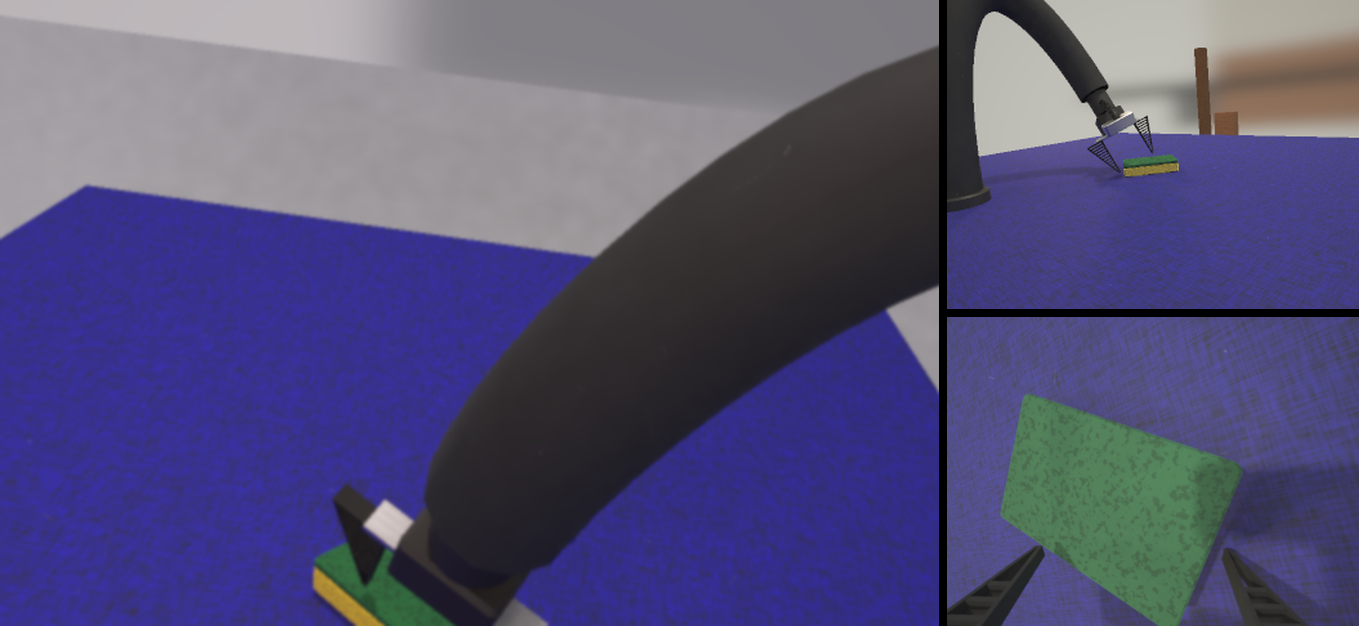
Of the two, the spot at pixel column 1032, row 351 and the sponge @ column 1117, row 503, the one nearest the camera is the sponge @ column 1117, row 503.
From the viewpoint, the spot at pixel column 1107, row 330 is farther than the spot at pixel column 1135, row 474 by approximately twenty-nine millimetres.
The camera sees the spot at pixel column 1003, row 462 at a depth of one hundred forty-six millimetres.
The spot at pixel column 1032, row 351 and the sponge @ column 1117, row 503 are one hundred twenty-three millimetres apart.
The estimated depth of the spot at pixel column 988, row 340 from the camera is one hundred forty-five millimetres.
Measured from the camera, the spot at pixel column 1079, row 321 is one hundred fourteen millimetres away.
The spot at pixel column 1188, row 339 has a depth from the camera of ninety-two millimetres.
